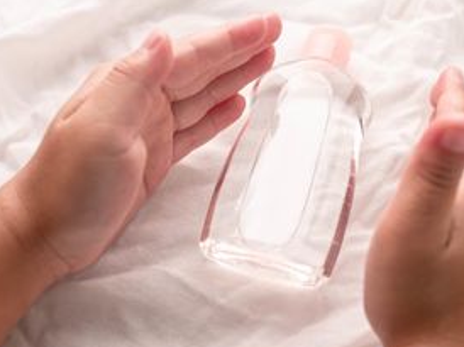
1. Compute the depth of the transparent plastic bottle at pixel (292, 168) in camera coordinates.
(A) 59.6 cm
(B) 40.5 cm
A
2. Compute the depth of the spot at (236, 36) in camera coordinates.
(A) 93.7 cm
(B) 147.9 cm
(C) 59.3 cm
C
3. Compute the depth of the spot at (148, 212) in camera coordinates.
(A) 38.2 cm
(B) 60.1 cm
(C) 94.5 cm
B
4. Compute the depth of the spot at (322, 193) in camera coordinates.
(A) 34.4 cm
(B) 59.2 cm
B
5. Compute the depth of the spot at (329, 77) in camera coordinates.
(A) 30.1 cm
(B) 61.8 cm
B
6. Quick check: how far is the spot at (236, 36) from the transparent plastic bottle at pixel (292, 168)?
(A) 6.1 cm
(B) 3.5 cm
A
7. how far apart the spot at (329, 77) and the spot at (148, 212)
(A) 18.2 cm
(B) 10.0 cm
B
